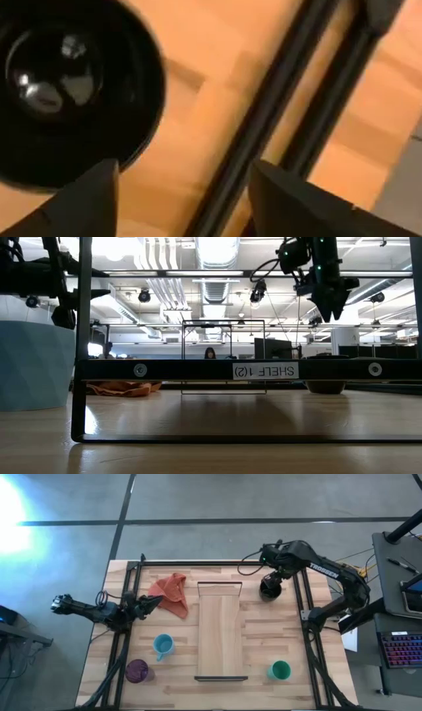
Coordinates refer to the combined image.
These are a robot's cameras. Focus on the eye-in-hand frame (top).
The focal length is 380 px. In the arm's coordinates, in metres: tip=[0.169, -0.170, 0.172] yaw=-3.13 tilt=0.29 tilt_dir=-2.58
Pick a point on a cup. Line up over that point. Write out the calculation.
Cup: pixel (54, 86)
Spot straight below the gripper: (110, 86)
Error right in the picture ≈ -0.040 m
Error up in the picture ≈ 0.006 m
Picture right, in the arm's axes = (cos(yaw), sin(yaw)) = (cos(-3.13), sin(-3.13)) = (-1.000, -0.012)
Picture up, in the arm's axes = (-sin(yaw), cos(yaw)) = (0.012, -1.000)
Move = error right × picture right + error up × picture up = -0.040 × (-1.000, -0.012) + 0.006 × (0.012, -1.000) = (0.040, -0.006) m
New position = tip + move = (0.169, -0.170) + (0.040, -0.006) = (0.209, -0.176) m
Length of the move = √(0.040² + (-0.006)²) = 0.040 m
Lined up before moving (within 0.02 m)? 0.040 ≥ 0.02, so no
